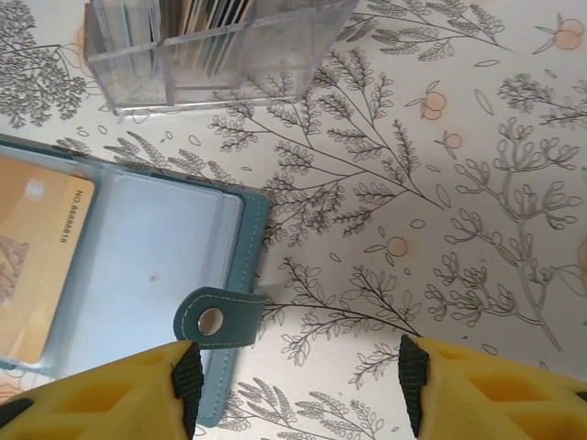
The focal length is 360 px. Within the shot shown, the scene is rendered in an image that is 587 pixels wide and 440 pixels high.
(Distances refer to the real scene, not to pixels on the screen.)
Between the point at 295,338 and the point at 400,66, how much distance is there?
13.5 centimetres

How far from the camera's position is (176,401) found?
76mm

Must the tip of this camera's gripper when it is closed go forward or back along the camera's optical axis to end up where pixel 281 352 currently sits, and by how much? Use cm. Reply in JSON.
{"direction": "forward", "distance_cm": 6.7}

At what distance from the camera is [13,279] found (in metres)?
0.162

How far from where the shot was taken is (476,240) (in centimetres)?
15.8

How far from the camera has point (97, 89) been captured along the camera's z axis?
18.0cm

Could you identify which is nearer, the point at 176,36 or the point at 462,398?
the point at 462,398

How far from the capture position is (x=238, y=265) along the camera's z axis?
0.514 ft

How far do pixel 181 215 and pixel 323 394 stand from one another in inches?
3.97

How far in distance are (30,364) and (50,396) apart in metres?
0.127

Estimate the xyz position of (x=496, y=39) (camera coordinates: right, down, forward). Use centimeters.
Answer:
(9.4, -8.4, 16.5)

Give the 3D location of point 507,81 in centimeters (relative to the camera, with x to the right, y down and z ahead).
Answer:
(9.7, -6.4, 16.3)

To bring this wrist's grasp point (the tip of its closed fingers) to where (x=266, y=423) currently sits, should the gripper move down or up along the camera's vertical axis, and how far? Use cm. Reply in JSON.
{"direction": "down", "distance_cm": 5.5}

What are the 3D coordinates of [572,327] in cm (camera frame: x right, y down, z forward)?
(11.9, 4.6, 15.2)

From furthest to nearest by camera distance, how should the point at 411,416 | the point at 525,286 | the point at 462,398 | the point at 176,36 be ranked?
the point at 525,286 → the point at 176,36 → the point at 411,416 → the point at 462,398

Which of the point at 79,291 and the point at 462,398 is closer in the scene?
the point at 462,398

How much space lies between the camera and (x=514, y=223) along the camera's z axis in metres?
0.157

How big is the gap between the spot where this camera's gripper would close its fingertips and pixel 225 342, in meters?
0.047

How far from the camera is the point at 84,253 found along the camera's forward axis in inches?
6.36

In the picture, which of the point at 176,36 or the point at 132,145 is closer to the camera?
the point at 176,36

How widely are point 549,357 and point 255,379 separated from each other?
128 millimetres

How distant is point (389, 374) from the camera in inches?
6.13

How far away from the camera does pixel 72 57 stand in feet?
0.595

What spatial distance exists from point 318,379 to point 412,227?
0.260ft

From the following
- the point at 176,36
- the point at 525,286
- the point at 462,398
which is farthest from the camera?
the point at 525,286

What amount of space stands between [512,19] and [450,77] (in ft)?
0.131

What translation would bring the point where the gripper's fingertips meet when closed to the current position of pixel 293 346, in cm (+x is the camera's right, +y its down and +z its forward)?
(-0.3, 2.1, 6.7)
